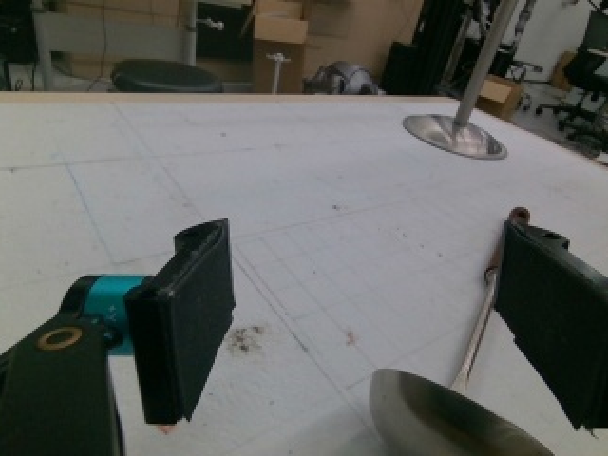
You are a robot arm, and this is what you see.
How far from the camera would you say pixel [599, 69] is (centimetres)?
335.8

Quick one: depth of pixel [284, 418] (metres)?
0.175

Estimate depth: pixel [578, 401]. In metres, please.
0.072

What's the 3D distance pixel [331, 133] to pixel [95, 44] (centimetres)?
180.6

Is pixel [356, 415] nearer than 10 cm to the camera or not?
No

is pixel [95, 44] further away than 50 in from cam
Yes

